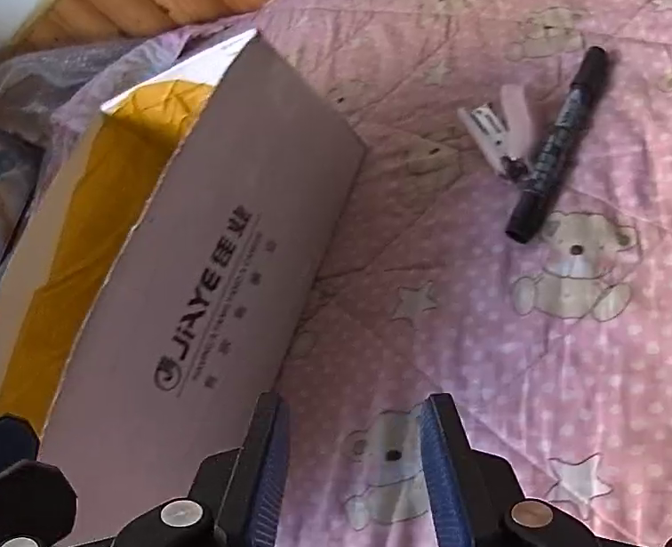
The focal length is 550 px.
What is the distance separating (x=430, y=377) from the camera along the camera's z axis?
25.9 cm

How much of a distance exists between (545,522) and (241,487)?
5.0cm

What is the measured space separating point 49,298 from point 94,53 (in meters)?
0.534

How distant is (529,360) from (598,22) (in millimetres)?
231

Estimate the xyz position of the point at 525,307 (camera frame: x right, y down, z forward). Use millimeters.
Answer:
(89, 16, 246)

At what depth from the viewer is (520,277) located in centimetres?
25.5

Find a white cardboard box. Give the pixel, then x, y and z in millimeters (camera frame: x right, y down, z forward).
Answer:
[230,247], at (-56, -14, 289)

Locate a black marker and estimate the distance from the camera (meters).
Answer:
(560, 141), 0.265 meters

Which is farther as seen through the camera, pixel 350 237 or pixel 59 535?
pixel 350 237

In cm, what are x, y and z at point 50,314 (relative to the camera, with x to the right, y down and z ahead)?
(-24.4, 3.5, 42.2)

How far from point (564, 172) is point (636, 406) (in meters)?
0.131

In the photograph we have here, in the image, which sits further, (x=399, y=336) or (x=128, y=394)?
(x=399, y=336)

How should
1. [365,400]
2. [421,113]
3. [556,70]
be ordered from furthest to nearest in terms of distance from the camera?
[421,113] > [556,70] > [365,400]

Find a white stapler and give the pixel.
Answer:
(497, 127)

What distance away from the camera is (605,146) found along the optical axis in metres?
0.258

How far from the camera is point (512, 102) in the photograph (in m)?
0.286

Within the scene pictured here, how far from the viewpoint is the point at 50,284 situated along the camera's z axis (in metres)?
0.423

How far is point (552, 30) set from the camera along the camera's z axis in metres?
0.326

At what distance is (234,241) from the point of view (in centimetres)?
29.1

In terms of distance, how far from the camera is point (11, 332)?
1.296ft
